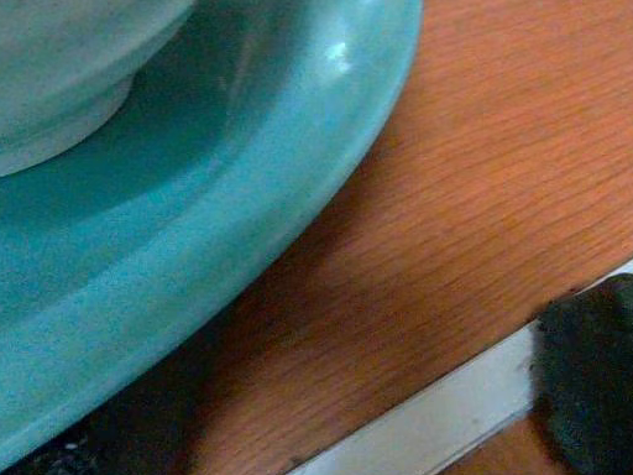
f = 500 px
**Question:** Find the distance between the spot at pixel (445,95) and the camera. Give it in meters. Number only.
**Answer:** 0.138

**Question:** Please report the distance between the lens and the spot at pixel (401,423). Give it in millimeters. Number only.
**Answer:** 89

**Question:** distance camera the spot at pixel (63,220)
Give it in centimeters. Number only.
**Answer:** 10.1

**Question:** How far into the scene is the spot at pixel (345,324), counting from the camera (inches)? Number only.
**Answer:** 3.9

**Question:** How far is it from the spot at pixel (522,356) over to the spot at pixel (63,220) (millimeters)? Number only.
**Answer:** 95

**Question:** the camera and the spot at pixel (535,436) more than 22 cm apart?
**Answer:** No.

